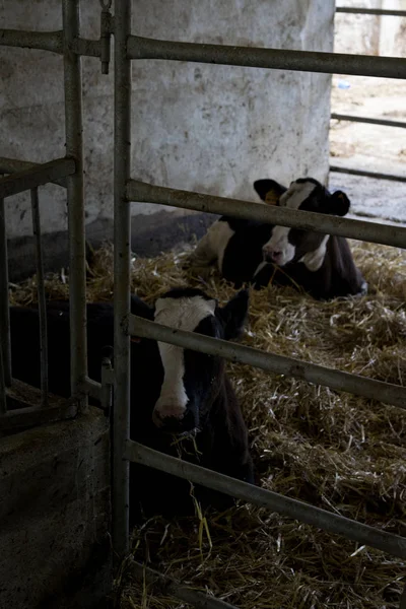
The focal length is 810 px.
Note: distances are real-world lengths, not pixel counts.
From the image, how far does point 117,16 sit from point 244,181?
508 cm

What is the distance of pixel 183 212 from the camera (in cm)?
662

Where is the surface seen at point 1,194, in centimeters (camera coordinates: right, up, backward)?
(-50, 28, -203)

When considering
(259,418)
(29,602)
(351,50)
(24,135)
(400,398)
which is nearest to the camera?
(400,398)

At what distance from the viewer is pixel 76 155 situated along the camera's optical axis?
221 cm

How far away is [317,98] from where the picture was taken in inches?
300

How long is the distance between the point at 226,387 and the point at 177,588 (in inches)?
47.4

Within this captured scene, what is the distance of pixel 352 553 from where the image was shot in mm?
2863

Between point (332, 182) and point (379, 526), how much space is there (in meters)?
6.31

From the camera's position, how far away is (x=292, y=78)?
723 centimetres

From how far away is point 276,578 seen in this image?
2.75 meters

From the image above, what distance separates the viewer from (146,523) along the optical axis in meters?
3.02

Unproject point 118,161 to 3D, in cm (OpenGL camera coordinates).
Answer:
(-23, 38, -218)

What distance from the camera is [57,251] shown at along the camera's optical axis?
18.8 ft

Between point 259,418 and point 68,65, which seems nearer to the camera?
point 68,65

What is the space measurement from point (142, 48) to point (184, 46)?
0.39ft

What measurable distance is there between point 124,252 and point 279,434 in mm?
1810

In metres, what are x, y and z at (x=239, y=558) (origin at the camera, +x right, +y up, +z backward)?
(0.13, -0.90, -2.88)

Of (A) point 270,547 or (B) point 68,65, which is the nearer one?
(B) point 68,65

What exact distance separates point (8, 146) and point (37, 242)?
3.28m

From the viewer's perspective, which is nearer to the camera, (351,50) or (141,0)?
(141,0)

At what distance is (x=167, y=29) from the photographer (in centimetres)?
604

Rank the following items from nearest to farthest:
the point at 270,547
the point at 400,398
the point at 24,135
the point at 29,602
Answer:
1. the point at 400,398
2. the point at 29,602
3. the point at 270,547
4. the point at 24,135
